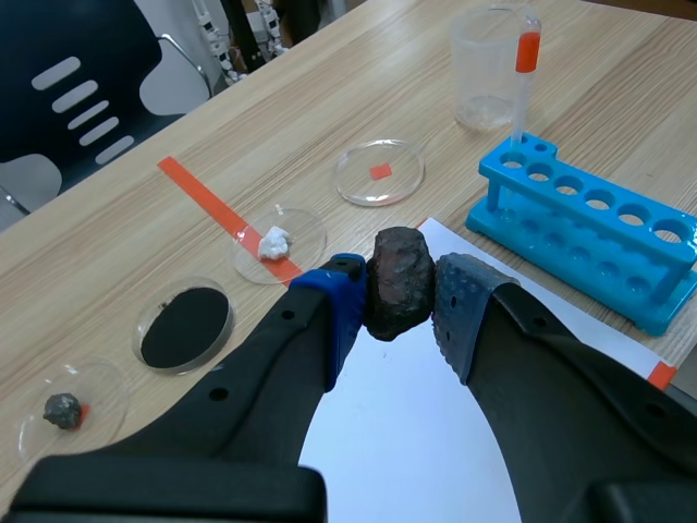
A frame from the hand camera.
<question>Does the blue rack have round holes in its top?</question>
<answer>Yes, there is a row of round holes along its top.</answer>
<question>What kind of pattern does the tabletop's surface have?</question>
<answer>Light wood grain</answer>
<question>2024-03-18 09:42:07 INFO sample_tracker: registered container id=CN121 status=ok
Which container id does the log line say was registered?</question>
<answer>CN121</answer>
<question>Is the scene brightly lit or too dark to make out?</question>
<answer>The scene is brightly lit and easy to make out.</answer>
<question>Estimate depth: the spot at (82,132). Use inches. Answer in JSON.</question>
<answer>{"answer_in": 40.5}</answer>
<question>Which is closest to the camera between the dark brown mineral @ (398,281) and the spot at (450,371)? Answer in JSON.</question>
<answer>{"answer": "dark brown mineral @ (398,281)"}</answer>
